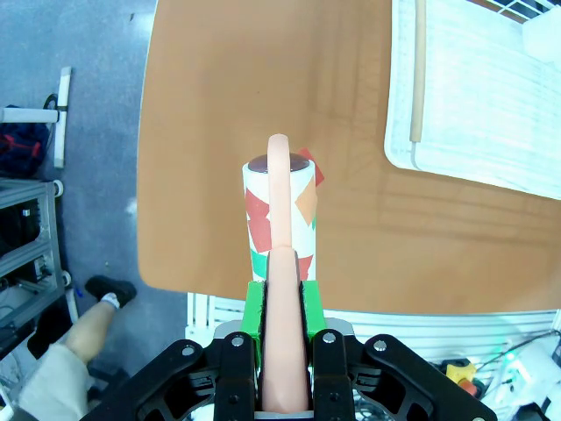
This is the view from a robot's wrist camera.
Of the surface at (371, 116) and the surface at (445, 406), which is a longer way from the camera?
the surface at (371, 116)
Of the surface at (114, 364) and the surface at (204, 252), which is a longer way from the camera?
the surface at (114, 364)
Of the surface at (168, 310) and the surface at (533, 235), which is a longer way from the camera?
the surface at (168, 310)
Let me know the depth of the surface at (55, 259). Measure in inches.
53.6 in
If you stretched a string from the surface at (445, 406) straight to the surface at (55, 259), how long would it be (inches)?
70.3 in
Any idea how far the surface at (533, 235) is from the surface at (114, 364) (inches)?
82.3 in
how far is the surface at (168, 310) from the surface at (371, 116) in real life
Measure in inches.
56.4 in
